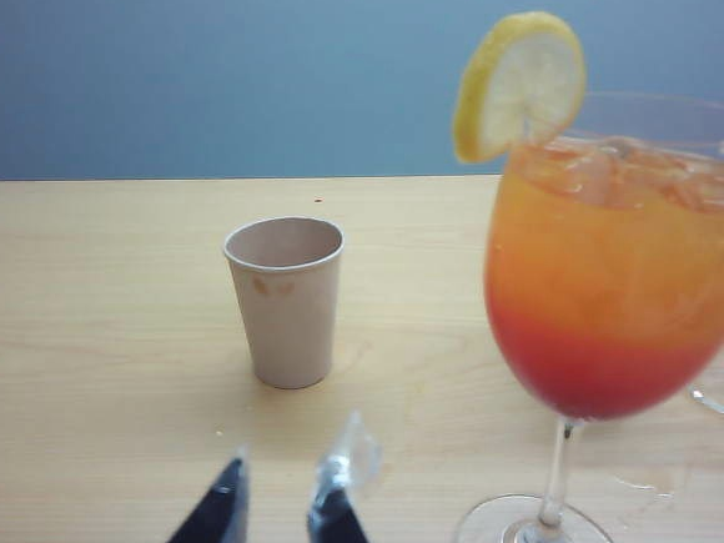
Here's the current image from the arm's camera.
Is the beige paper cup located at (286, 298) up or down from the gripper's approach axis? Shift down.
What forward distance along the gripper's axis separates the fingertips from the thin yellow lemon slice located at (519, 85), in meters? Roughly 0.108 m ahead of the tips.
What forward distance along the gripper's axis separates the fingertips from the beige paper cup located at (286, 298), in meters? Roughly 0.206 m ahead of the tips.
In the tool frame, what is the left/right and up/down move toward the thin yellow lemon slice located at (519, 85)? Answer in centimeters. Shift 6.3 cm right and 4.1 cm up.
